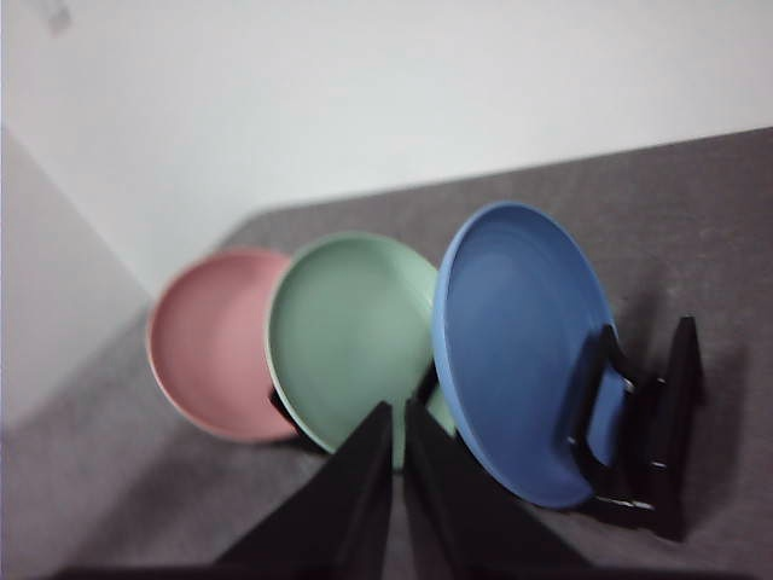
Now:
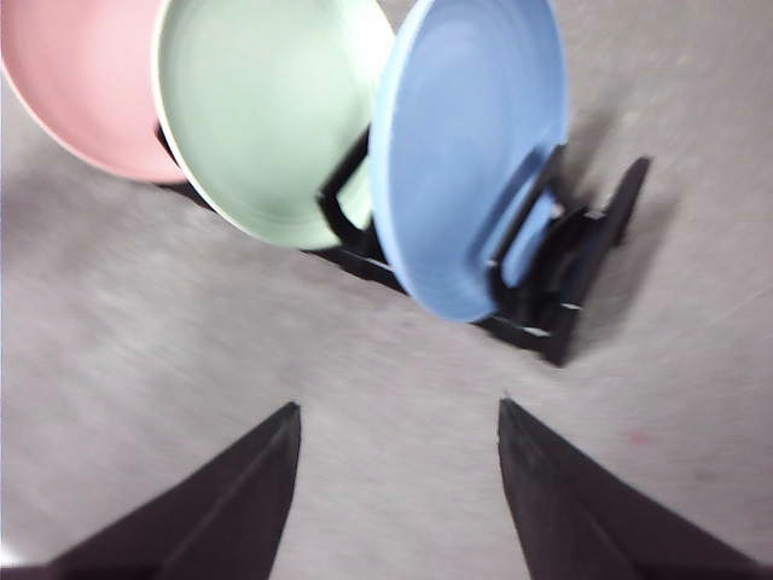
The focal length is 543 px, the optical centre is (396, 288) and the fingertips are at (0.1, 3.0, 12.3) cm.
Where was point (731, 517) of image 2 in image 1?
out of view
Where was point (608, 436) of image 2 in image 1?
out of view
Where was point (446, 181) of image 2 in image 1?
[513, 375]
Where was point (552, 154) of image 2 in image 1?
[603, 333]
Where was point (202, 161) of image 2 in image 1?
[310, 411]
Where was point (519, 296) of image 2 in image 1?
[614, 473]
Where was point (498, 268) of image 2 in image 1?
[583, 447]
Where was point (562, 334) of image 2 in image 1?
[668, 504]
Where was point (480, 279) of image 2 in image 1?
[572, 464]
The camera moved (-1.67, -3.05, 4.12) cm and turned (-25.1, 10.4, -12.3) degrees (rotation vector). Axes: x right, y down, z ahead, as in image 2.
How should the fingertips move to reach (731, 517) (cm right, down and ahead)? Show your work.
In image 1: out of view, so can't triangulate
Estimated depth ≈ 29.0 cm
Right of the camera = (x - centre x) * depth / focal length = (731 - 396) * 29.0 / 543 = 17.9 cm
Down from the camera = (y - centre y) * depth / focal length = (517 - 288) * 29.0 / 543 = 12.2 cm
From the fingertips = (right, down, depth) - fingertips = (17.9, 12.2, 29.0) - (0.1, 3.0, 12.3) = (17.8, 9.2, 16.7) cm
Between the fingers? no
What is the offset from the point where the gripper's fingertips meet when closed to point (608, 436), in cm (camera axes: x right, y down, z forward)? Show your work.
In image 1: out of view, so can't triangulate
Estimated depth ≈ 32.0 cm
Right of the camera = (x - centre x) * depth / focal length = (608 - 396) * 32.0 / 543 = 12.5 cm
Down from the camera = (y - centre y) * depth / focal length = (436 - 288) * 32.0 / 543 = 8.7 cm
From the fingertips = (right, down, depth) - fingertips = (12.5, 8.7, 32.0) - (0.1, 3.0, 12.3) = (12.4, 5.7, 19.7) cm
Between the fingers? no
